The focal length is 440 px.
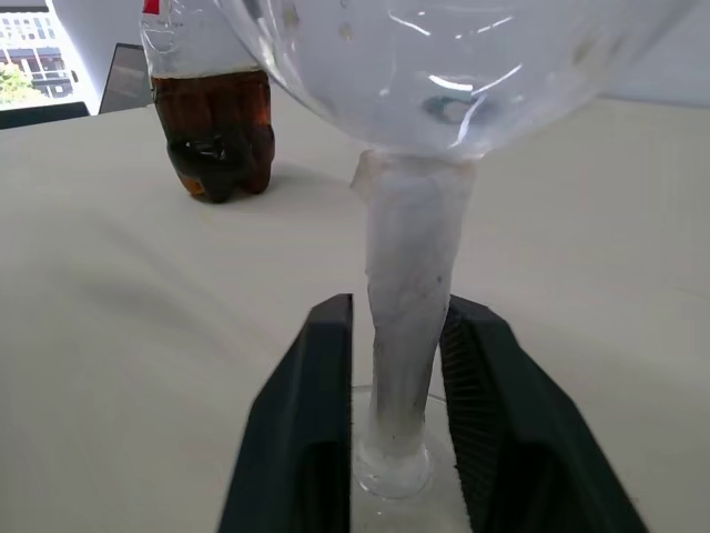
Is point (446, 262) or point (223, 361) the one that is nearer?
point (446, 262)

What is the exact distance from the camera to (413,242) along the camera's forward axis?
7.0cm

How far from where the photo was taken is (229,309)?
0.611ft

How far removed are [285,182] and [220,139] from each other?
6.2 cm

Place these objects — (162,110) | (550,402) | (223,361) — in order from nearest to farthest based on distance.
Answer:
1. (550,402)
2. (223,361)
3. (162,110)

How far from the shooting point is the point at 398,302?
0.075m

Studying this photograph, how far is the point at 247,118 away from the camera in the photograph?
0.264m

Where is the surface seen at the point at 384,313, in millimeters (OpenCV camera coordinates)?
(6, 9, 78)

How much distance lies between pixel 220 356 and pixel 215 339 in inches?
0.45

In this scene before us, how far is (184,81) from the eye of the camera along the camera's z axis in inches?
9.69

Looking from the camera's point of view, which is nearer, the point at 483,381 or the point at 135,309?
the point at 483,381

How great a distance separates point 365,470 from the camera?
10.2cm

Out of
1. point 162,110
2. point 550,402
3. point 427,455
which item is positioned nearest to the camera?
point 550,402

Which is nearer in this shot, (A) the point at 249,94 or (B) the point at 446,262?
(B) the point at 446,262

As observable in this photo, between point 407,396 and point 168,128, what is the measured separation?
0.237m

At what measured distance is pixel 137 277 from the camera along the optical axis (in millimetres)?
212

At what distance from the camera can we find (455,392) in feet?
0.269

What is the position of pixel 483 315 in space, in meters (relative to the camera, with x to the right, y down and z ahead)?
(0.024, 0.009, 0.081)

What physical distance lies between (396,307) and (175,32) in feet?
0.764

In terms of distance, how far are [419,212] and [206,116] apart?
22.5 centimetres

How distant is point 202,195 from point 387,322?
253 millimetres

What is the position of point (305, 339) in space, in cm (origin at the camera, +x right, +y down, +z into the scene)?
(-0.8, 1.3, 7.5)

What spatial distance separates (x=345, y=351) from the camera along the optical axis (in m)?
0.073
